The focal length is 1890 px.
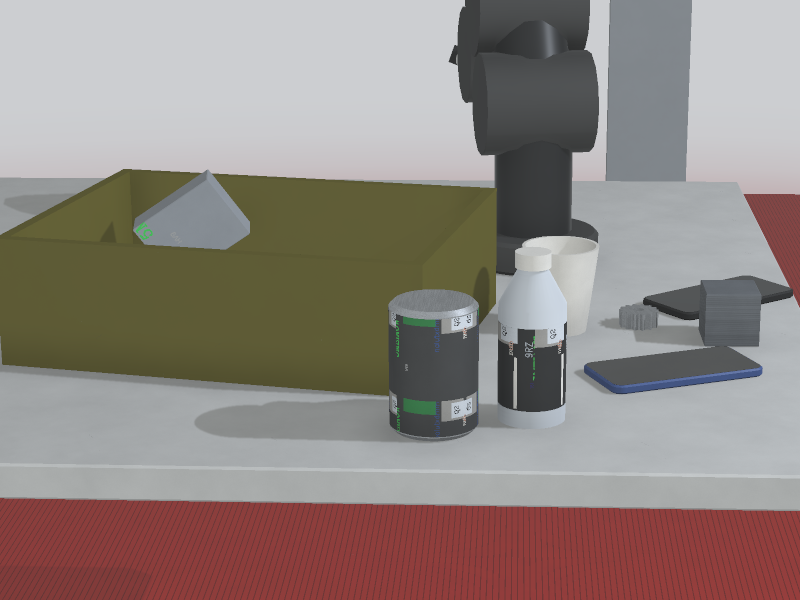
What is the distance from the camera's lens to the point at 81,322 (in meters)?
1.71

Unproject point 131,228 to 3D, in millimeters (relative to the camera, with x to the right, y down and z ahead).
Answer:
(-282, -75, 1989)

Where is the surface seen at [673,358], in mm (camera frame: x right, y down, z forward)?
(248, 53, 1719)

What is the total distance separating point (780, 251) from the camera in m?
5.44

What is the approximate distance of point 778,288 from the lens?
6.353 feet

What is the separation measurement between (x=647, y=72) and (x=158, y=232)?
7.401 ft

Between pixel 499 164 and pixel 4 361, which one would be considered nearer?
pixel 4 361

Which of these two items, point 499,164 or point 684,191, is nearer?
point 499,164

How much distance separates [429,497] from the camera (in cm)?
148.7

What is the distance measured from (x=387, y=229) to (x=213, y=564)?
5.257 feet

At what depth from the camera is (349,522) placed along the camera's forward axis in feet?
11.71

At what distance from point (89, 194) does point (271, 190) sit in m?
0.19

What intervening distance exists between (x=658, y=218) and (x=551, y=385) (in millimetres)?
741

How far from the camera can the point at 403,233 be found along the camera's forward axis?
1.91 meters

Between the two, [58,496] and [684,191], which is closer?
[58,496]

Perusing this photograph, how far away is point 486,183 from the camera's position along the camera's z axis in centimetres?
244.6

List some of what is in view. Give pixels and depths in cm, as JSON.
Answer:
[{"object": "box", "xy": [194, 217], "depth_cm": 188.4}, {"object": "bottle", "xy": [532, 345], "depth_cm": 154.8}]

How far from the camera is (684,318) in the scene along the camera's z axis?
186.0cm
